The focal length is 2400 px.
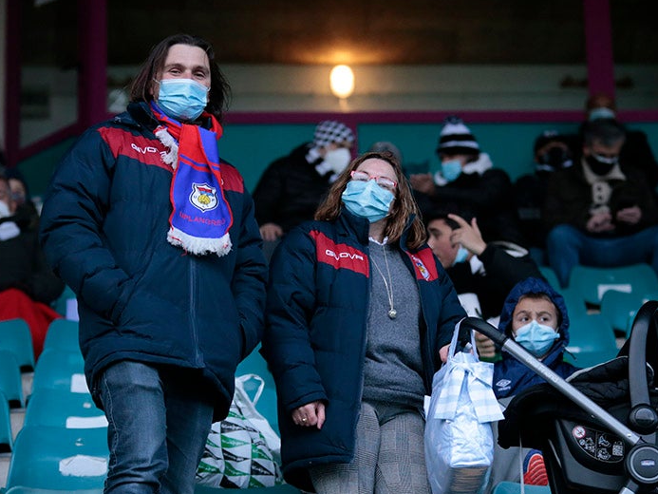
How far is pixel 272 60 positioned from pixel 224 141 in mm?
2814

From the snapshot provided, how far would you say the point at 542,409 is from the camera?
6760mm

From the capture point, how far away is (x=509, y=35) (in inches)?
830

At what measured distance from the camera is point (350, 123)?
18.4 metres

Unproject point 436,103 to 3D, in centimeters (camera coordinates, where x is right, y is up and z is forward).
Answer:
(90, 121, 2017)

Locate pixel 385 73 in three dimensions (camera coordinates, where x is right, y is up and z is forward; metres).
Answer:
(0.50, 1.51, 20.94)

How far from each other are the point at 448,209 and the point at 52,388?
3.72 metres

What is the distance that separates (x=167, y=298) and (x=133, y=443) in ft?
1.68

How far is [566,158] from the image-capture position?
17.1m

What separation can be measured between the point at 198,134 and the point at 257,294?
0.50 meters

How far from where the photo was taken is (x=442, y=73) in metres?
21.2

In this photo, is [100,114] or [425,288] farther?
[100,114]

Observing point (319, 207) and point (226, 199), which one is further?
point (319, 207)

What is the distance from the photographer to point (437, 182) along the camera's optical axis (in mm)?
15113

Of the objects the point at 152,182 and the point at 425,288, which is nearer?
the point at 152,182

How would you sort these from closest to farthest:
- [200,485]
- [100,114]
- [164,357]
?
1. [164,357]
2. [200,485]
3. [100,114]

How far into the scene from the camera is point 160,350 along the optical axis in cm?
614

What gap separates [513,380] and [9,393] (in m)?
2.46

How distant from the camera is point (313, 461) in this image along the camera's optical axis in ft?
23.0

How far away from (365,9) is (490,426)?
13831mm

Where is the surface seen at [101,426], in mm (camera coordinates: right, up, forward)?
(-861, -676, 9083)

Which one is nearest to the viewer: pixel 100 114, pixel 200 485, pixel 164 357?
pixel 164 357

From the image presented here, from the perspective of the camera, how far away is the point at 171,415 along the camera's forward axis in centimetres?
639
